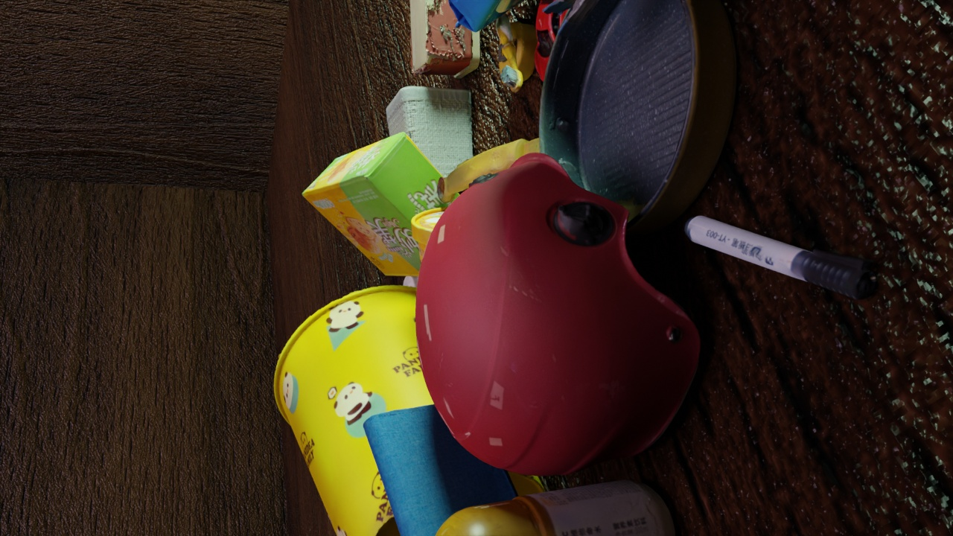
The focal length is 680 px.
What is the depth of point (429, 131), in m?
0.796
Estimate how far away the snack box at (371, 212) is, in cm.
80.4
